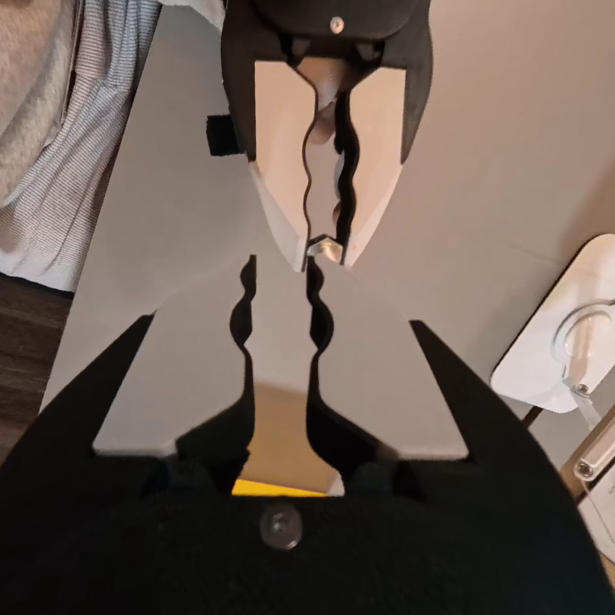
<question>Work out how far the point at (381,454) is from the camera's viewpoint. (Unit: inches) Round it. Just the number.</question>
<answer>3</answer>
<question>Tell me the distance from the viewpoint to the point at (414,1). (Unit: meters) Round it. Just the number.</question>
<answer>0.15</answer>
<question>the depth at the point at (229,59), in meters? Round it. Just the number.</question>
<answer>0.14</answer>
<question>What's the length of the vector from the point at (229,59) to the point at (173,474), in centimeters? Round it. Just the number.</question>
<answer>15</answer>
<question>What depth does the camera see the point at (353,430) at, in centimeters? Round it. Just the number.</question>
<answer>7</answer>
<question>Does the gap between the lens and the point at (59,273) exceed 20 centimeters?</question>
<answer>Yep</answer>
